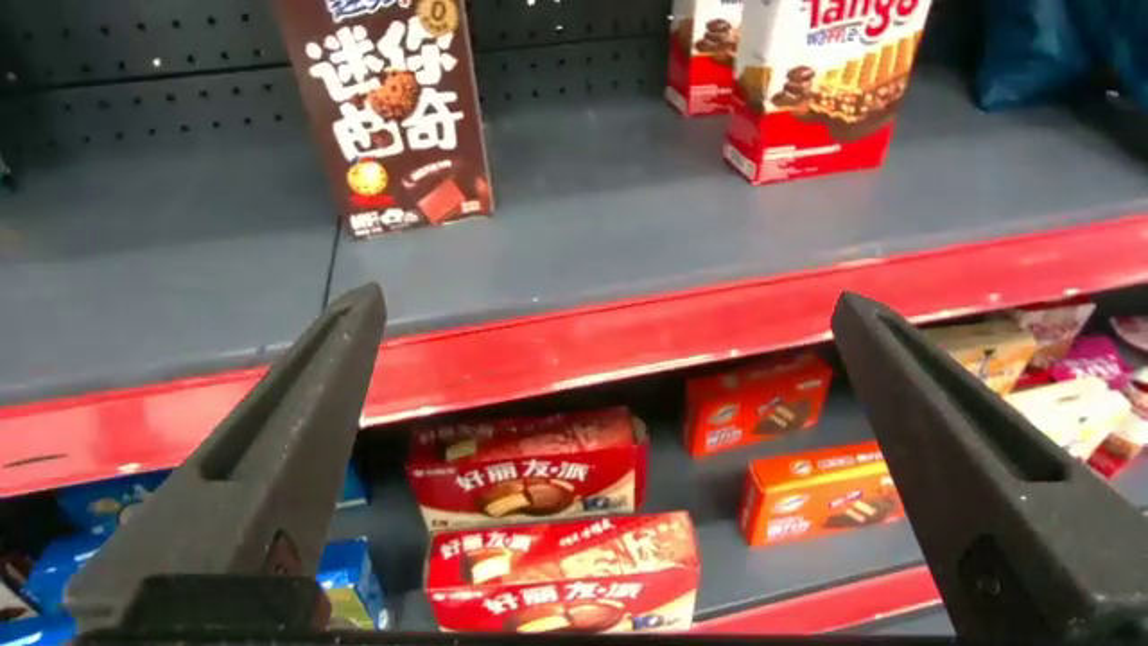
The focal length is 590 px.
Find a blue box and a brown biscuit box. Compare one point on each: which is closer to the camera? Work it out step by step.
Blue box: pixel (348, 580), depth ≈ 45.9 cm
Brown biscuit box: pixel (381, 51), depth ≈ 28.3 cm
Comparison: 28.3 < 45.9
Closer to the camera: brown biscuit box
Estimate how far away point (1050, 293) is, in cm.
33.5
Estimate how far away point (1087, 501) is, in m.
0.07
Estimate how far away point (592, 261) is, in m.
0.31
